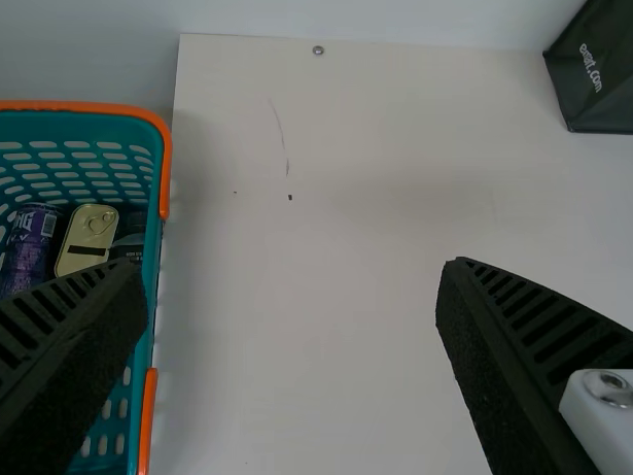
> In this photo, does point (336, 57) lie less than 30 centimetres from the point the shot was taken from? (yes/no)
No
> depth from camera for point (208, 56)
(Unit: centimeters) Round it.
49
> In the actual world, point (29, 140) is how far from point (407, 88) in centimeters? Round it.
43
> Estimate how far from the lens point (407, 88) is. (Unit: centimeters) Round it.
50
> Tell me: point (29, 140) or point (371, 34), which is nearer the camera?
point (29, 140)
